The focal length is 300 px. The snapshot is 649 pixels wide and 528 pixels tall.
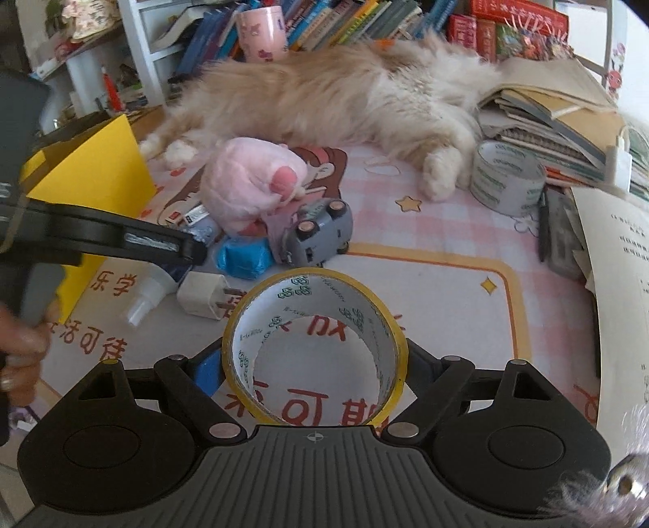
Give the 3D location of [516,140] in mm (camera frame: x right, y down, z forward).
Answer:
(238, -151, 272)

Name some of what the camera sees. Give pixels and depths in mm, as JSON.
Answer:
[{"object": "white plug", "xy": [203, 295], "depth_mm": 198}, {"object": "yellow tape roll", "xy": [314, 345], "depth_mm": 192}]

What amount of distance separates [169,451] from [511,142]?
1.295ft

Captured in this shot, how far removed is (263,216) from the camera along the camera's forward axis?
0.754ft

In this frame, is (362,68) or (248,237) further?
(362,68)

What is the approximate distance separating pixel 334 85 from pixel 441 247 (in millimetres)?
229

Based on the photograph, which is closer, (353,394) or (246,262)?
(353,394)

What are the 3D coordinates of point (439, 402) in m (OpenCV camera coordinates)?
(0.031, 0.033, 0.065)

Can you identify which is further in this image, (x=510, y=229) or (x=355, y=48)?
(x=355, y=48)

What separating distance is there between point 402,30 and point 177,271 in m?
0.547

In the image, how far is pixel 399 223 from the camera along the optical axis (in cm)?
25.9

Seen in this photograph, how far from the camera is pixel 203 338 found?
0.203 metres

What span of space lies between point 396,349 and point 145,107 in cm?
87.2

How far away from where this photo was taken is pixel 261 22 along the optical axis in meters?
0.397

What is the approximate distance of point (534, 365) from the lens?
157mm

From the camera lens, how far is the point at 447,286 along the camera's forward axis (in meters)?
0.209

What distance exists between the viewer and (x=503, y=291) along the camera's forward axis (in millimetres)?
199

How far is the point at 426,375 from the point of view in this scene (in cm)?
9.8
